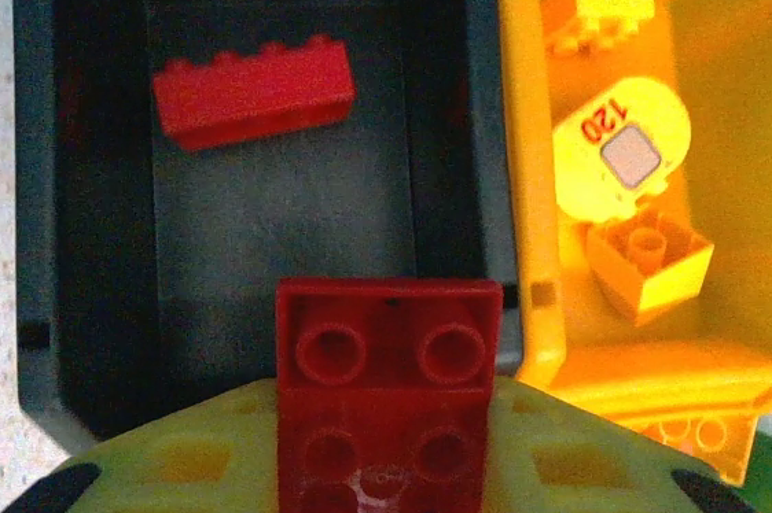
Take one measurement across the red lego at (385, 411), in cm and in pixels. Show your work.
Physical size ≈ 3.0 cm
Edge pixels: (278, 411), (489, 411)
Apparent size = 489 − 278 = 211 px
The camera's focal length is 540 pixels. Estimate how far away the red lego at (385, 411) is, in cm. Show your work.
Distance = focal length × physical size / apparent size = 540 × 3.0 / 211 = 7.7 cm
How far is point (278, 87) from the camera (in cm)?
17.7
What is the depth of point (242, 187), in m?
0.203
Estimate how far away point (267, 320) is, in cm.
20.1
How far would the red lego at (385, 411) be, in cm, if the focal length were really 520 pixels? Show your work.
Distance = focal length × physical size / apparent size = 520 × 3.0 / 211 = 7.4 cm
